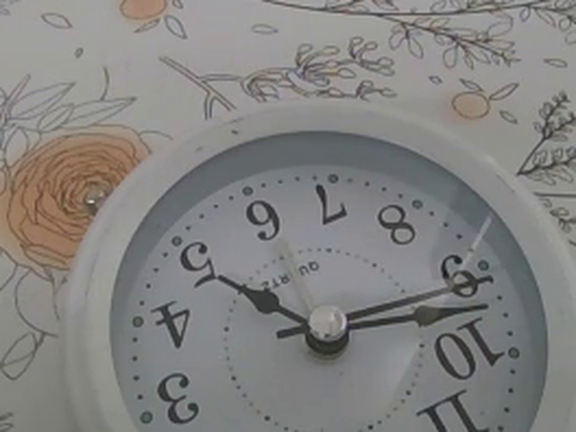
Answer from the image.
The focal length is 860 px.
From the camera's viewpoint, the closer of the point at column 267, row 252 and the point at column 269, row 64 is the point at column 267, row 252.
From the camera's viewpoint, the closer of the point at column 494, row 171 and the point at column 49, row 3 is the point at column 494, row 171.
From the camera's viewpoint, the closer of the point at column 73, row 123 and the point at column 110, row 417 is the point at column 110, row 417.
